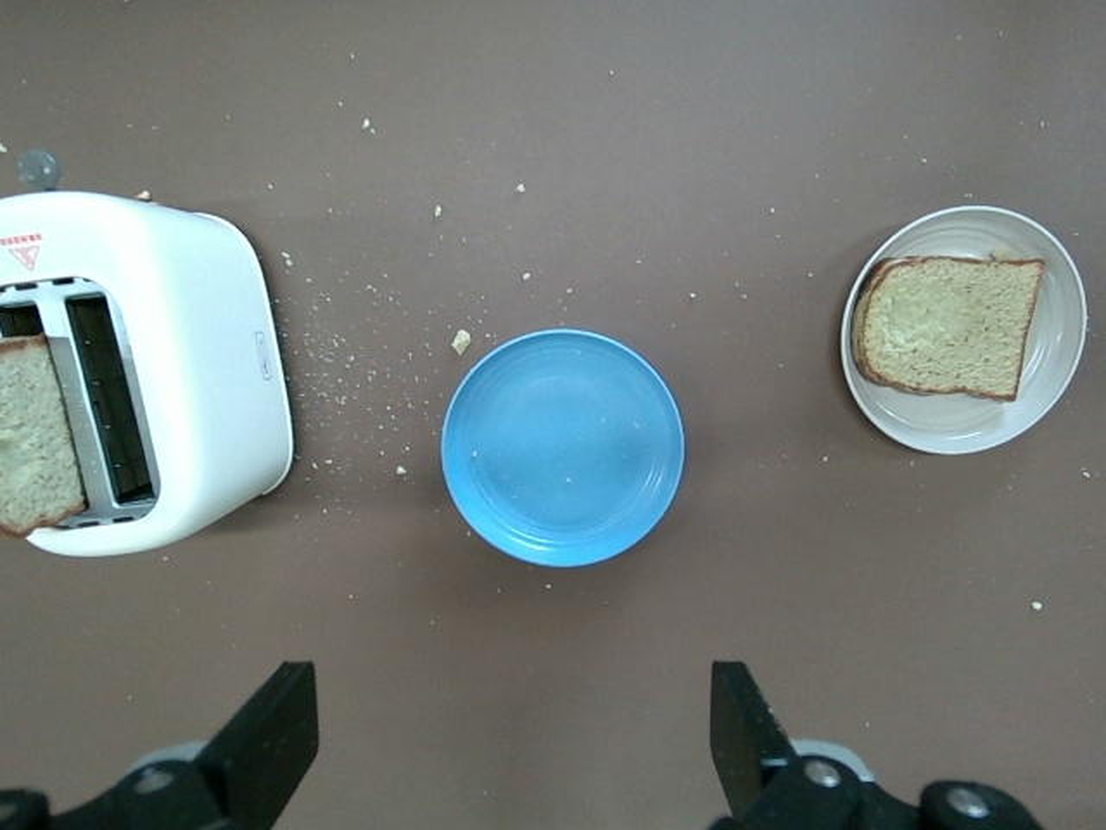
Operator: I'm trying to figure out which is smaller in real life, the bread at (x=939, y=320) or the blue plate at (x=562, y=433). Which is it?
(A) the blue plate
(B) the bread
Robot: B
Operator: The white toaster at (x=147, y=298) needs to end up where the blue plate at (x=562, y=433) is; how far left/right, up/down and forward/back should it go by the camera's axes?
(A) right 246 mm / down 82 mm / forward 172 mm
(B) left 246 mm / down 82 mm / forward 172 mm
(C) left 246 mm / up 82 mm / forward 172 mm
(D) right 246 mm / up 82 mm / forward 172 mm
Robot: A
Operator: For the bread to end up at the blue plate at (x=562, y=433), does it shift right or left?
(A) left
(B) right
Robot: A
